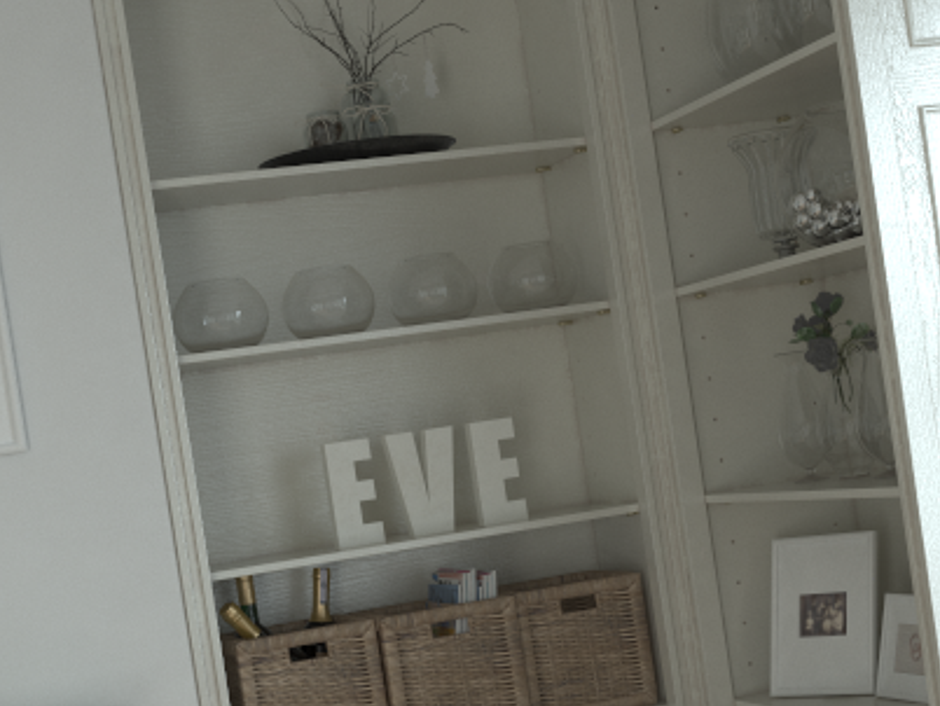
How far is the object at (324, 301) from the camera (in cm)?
407.5
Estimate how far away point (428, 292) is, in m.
4.071
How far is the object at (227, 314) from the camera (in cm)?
400.9
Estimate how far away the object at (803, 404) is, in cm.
401.8
